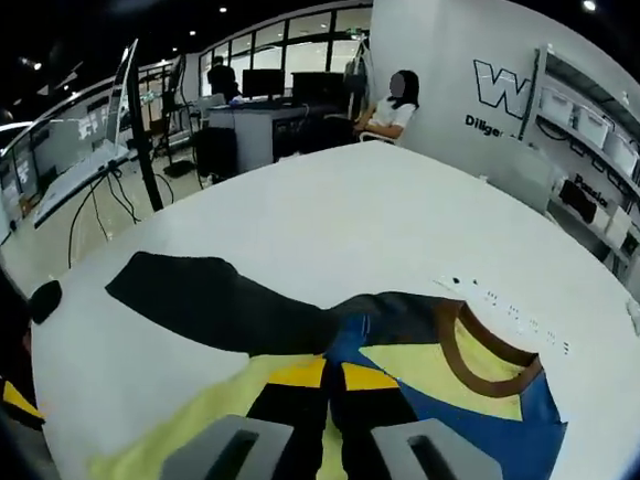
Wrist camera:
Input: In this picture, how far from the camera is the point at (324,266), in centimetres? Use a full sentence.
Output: The point at (324,266) sits 28.1 centimetres from the camera.
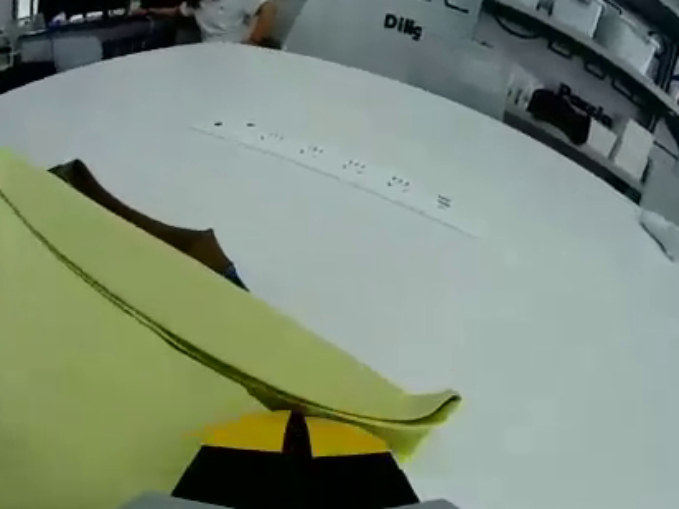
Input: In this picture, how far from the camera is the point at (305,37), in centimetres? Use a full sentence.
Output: The point at (305,37) sits 218.0 centimetres from the camera.
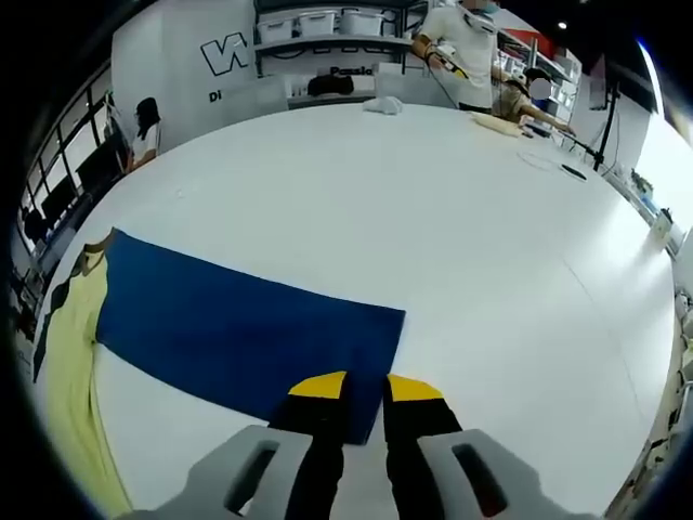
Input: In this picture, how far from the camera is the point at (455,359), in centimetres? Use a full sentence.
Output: The point at (455,359) sits 15.7 centimetres from the camera.
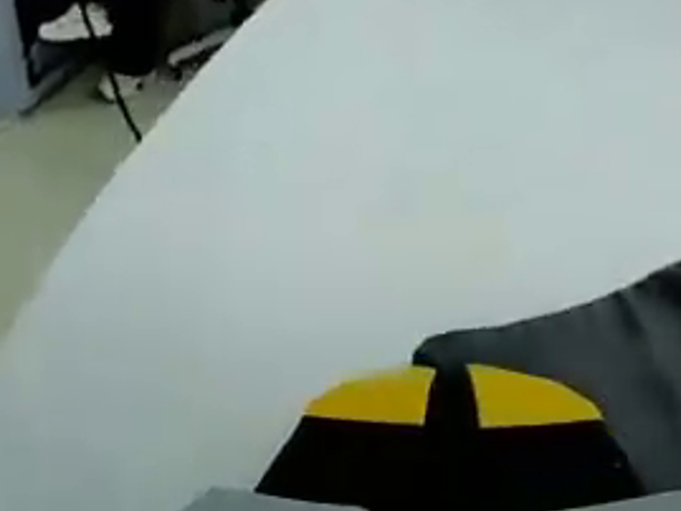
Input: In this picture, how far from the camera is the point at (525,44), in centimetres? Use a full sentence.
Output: The point at (525,44) sits 40.8 centimetres from the camera.
